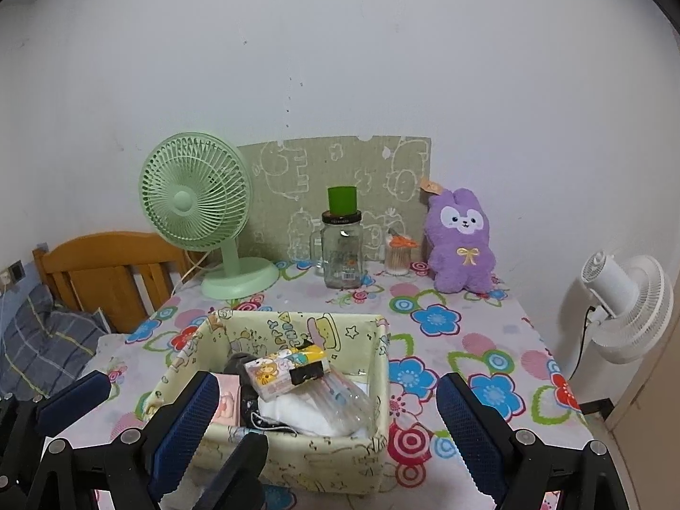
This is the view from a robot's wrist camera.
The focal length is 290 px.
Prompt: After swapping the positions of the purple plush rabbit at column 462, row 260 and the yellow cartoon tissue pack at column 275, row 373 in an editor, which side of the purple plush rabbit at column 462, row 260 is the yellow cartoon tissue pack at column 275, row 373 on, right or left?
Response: Right.

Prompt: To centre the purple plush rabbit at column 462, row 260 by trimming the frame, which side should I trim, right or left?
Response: Left.

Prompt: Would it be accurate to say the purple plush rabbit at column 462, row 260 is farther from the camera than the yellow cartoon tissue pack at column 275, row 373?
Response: Yes.

